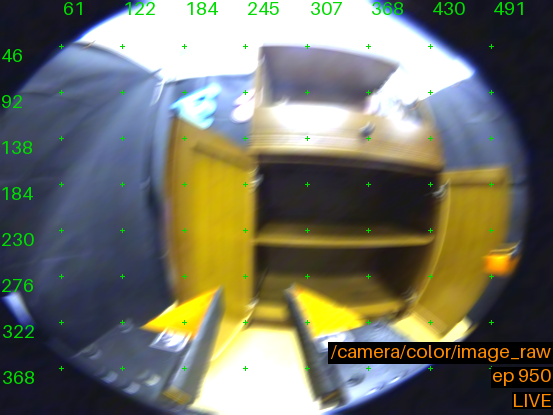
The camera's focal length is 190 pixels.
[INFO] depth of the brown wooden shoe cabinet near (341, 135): 377 millimeters
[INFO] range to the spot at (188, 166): 190 millimeters
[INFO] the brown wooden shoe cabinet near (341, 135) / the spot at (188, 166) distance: 342 millimeters
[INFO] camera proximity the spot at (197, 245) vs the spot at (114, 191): the spot at (197, 245)
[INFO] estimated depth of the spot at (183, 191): 186 millimeters
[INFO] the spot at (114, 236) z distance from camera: 534 millimeters
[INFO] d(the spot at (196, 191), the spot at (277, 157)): 237 millimeters
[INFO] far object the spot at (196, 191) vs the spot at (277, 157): the spot at (277, 157)
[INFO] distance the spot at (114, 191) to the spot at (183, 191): 668 millimeters
